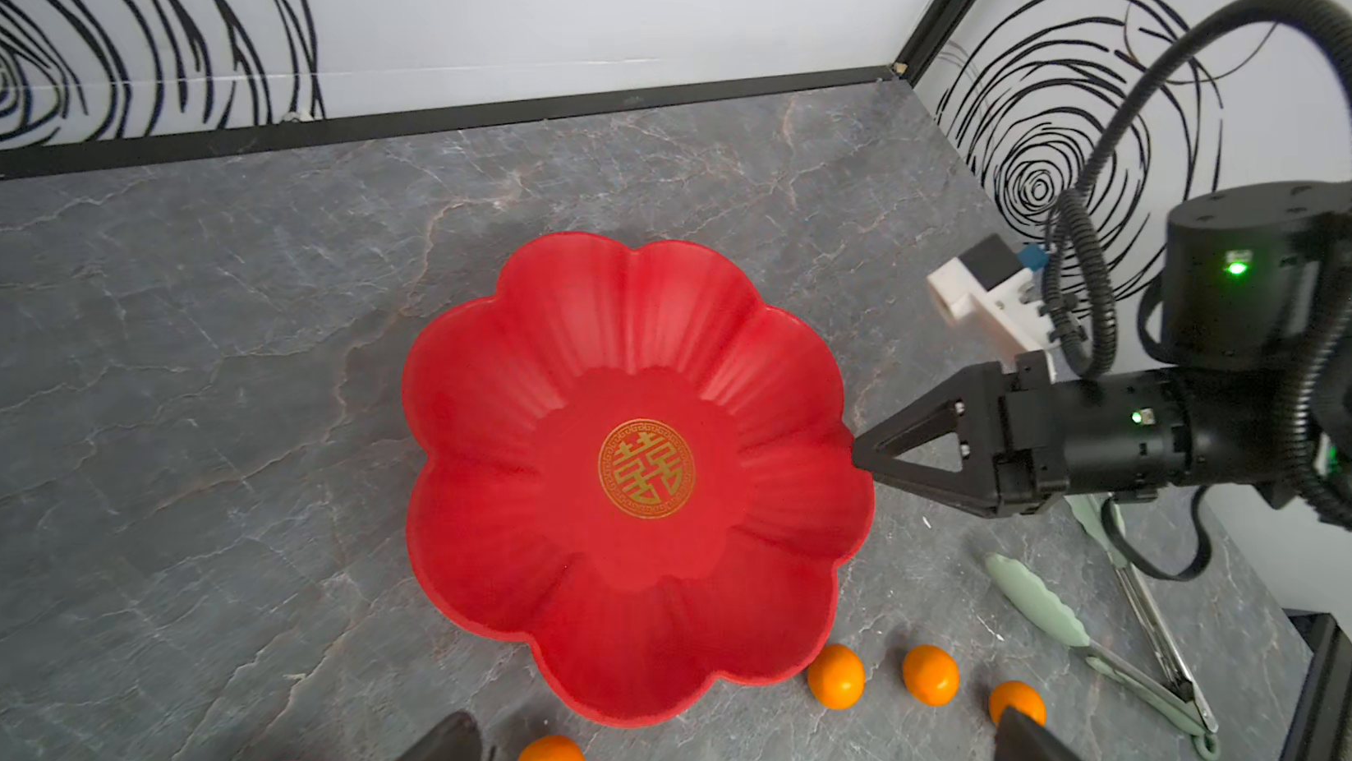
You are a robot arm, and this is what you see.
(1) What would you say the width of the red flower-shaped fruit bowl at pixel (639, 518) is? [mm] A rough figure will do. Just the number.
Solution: 246
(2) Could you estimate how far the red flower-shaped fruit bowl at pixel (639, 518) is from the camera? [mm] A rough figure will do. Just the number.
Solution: 322
